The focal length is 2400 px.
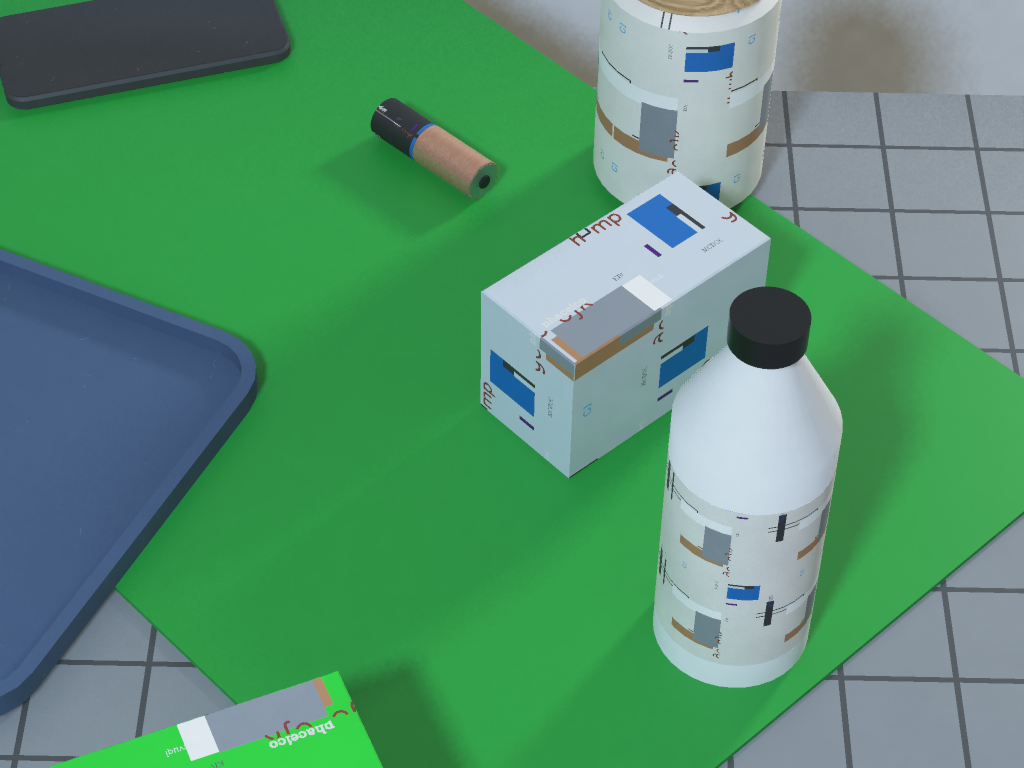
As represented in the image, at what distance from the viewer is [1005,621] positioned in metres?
1.017

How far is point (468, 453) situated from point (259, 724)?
0.751 feet

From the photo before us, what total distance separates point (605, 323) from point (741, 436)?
15.2 cm

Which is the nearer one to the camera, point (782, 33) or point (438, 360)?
point (438, 360)

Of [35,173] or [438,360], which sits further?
[35,173]

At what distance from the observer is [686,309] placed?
3.447ft

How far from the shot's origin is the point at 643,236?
1.066 meters

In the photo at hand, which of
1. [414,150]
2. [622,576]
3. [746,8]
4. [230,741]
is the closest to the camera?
[230,741]

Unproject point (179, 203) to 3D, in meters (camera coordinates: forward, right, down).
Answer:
(1.185, -0.164, -0.089)

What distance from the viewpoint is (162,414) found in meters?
1.084

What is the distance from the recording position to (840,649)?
1.002 m

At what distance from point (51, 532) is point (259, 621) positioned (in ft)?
0.338

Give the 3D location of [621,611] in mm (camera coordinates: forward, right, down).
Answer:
(1015, 46, 96)

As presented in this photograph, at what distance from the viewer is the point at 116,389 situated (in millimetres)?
1095

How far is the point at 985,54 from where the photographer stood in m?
1.675

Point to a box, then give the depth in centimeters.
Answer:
(615, 321), 102.9 centimeters

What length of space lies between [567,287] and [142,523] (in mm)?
209

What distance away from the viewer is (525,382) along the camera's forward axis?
1.051m
